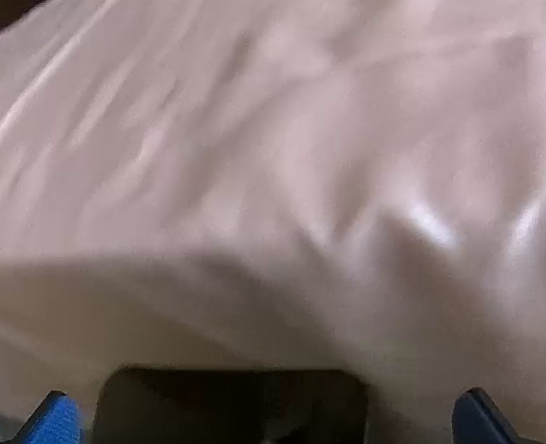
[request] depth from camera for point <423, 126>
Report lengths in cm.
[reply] approximately 12.6 cm
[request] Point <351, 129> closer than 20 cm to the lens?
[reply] yes
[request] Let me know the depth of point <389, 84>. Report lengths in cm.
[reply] approximately 14.4 cm
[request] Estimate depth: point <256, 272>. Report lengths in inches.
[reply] approximately 5.2 in
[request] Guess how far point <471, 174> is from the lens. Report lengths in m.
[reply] approximately 0.109 m
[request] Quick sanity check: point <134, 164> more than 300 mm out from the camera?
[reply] no
